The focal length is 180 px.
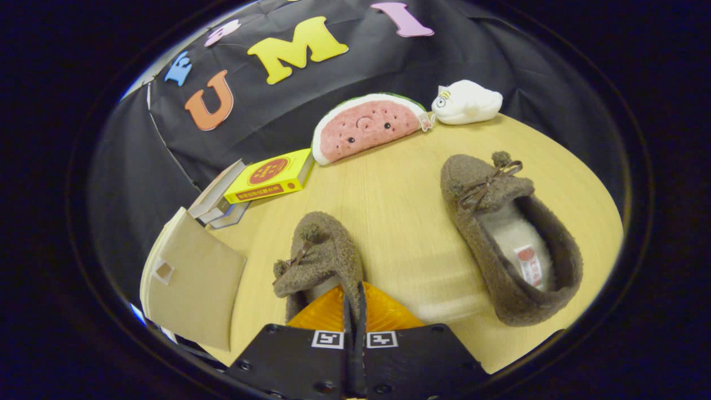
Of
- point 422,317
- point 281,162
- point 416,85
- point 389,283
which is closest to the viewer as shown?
point 422,317

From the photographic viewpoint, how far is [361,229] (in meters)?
0.244

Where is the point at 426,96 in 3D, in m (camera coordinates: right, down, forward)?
(0.279, -0.474, 0.565)

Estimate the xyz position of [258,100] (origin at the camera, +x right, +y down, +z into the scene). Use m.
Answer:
(-0.410, -0.480, 0.561)

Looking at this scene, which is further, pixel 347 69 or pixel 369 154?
pixel 347 69

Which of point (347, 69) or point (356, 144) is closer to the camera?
point (356, 144)

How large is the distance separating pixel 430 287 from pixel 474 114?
420 millimetres

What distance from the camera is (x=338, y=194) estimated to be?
1.096ft

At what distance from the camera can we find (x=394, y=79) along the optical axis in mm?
525

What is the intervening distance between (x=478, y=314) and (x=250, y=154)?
95.6 cm

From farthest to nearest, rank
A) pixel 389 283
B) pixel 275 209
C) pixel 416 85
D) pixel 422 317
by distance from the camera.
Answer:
pixel 416 85 → pixel 275 209 → pixel 389 283 → pixel 422 317

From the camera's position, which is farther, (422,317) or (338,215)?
(338,215)

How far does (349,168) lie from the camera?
40.0 centimetres

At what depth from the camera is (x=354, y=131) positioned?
38.7 cm

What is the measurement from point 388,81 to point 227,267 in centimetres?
79.6

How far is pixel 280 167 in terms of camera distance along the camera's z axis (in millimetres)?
450

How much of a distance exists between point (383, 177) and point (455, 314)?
0.879ft

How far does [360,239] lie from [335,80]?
0.653 metres

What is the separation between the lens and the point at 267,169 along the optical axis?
0.464 metres

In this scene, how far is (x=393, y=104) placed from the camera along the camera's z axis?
347 mm

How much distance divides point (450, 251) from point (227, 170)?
0.735 metres

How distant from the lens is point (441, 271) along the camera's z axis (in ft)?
0.493

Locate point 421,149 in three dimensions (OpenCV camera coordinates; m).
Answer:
(0.137, -0.120, 0.345)
